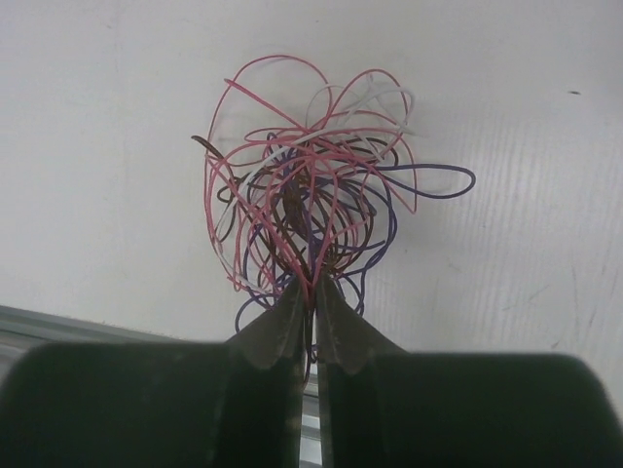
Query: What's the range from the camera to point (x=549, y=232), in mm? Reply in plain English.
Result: Estimated at 222 mm.
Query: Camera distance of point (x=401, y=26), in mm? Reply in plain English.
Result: Looks like 220 mm.
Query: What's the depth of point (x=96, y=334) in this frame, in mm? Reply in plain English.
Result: Maybe 317 mm.
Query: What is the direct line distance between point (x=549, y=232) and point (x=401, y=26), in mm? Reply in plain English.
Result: About 146 mm.
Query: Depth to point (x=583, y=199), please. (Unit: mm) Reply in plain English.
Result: 215 mm from the camera.
